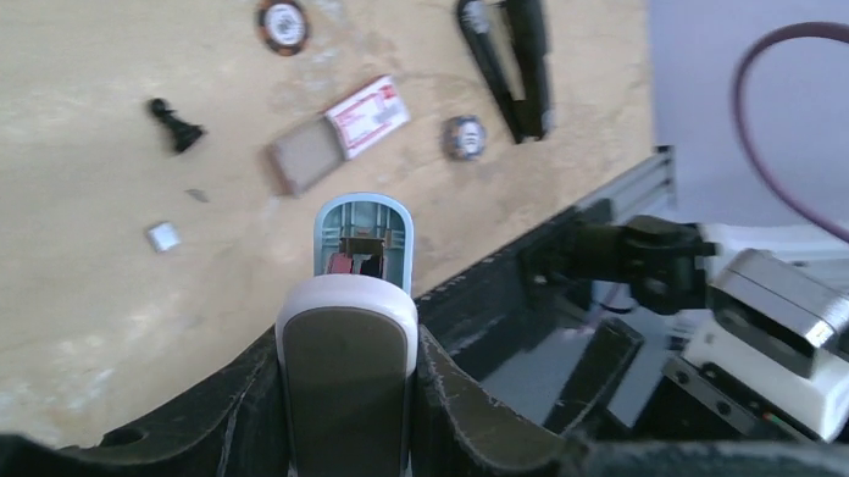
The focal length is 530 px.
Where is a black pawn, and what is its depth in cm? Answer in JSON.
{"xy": [187, 132], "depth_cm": 29.9}
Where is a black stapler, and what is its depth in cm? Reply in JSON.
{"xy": [528, 114], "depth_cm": 49.9}
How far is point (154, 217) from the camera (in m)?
0.306
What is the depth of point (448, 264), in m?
0.479
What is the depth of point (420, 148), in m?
0.445
